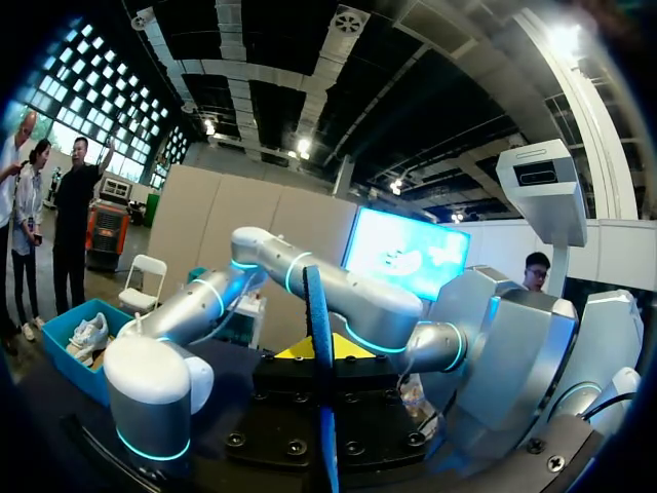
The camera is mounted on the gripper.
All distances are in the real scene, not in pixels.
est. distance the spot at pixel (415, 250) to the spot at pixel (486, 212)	6.66 metres
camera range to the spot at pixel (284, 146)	6.93 metres
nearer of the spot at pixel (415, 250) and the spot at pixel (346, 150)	the spot at pixel (415, 250)
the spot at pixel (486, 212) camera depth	6.07 metres
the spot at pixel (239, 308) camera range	1.65 metres
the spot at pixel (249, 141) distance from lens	6.96 metres
